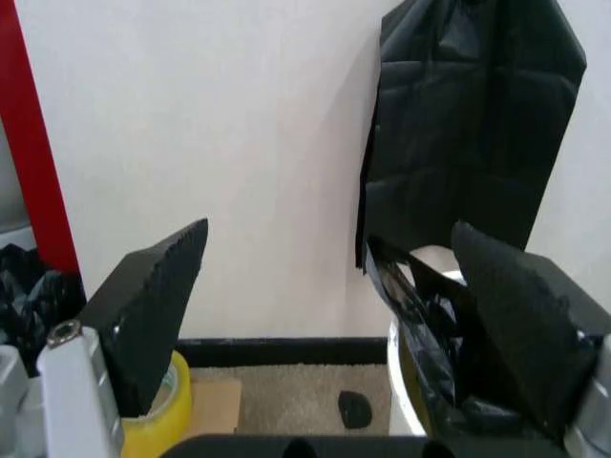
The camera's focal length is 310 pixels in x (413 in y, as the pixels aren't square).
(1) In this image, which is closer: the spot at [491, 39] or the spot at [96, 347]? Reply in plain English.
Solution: The spot at [96, 347], it seems.
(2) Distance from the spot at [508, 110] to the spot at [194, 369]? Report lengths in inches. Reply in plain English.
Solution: I'd say 25.0 inches.
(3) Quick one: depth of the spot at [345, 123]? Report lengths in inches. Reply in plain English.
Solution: It's about 18.7 inches away.
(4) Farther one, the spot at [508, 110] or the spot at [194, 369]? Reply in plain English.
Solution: I'd go with the spot at [194, 369].
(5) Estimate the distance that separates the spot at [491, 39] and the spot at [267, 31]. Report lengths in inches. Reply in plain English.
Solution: I'd say 12.3 inches.
